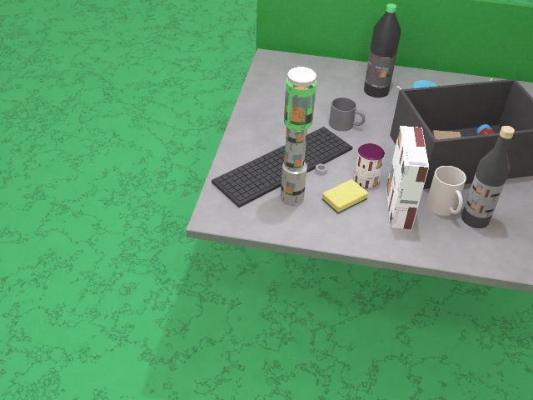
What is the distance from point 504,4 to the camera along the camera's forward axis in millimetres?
2101

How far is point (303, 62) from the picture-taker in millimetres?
2287

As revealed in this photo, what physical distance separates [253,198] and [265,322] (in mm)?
644

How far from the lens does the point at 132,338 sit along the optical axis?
6.981ft

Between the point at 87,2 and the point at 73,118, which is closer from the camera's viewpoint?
the point at 73,118

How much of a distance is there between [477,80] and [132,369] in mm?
1560

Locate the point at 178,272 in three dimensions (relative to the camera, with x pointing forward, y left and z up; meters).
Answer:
(2.352, 0.331, -0.271)

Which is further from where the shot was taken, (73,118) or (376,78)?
(73,118)

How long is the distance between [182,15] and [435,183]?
264.9 cm

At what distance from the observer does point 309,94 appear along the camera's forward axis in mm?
1472

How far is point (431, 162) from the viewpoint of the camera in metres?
1.724

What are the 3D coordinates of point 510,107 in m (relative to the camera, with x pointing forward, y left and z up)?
(1.955, -0.763, 0.288)

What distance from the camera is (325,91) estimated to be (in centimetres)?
214.9

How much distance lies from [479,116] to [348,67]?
0.521m

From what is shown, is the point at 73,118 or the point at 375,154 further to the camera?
the point at 73,118

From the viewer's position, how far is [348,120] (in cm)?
195.6

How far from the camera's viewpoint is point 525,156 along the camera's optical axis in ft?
5.864
